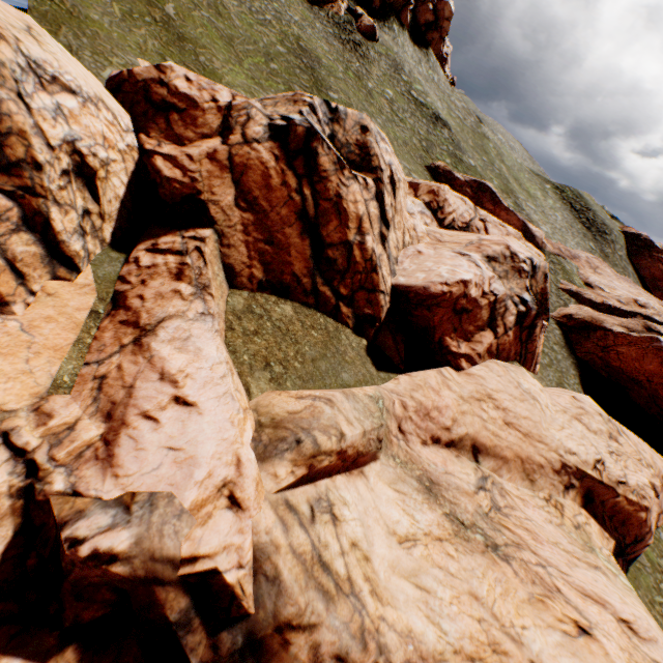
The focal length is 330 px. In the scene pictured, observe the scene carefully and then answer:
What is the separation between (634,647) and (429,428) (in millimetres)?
8892

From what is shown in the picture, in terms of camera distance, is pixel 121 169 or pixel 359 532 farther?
pixel 121 169

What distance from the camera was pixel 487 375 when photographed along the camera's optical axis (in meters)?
19.4

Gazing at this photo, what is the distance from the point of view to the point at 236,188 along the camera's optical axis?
50.3 ft

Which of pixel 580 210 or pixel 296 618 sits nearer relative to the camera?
pixel 296 618

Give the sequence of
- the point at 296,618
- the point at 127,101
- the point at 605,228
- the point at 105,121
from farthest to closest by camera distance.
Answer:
the point at 605,228 → the point at 127,101 → the point at 105,121 → the point at 296,618

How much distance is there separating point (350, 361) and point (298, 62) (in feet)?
112

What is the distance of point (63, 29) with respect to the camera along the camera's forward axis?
721 inches

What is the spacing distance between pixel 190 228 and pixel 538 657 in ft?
62.0

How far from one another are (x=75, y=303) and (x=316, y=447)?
9.96 meters

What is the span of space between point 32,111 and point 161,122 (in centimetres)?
590

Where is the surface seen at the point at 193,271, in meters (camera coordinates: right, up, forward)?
(-5.62, 2.42, 13.48)

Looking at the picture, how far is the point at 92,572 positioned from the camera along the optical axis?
7.24 meters

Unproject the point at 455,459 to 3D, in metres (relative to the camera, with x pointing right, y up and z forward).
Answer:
(5.80, -6.00, 15.54)

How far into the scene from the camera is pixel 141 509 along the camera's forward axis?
26.3ft

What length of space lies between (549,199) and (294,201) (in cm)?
5994

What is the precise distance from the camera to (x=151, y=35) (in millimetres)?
22547

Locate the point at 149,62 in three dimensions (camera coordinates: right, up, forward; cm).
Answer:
(-1174, 1736, 2141)

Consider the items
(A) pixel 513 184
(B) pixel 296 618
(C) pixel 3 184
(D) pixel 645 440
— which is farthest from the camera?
(A) pixel 513 184

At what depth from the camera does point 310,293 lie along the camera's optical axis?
681 inches

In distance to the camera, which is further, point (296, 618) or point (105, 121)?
point (105, 121)

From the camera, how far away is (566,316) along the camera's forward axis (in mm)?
33344

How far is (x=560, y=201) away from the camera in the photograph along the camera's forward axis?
60.8m
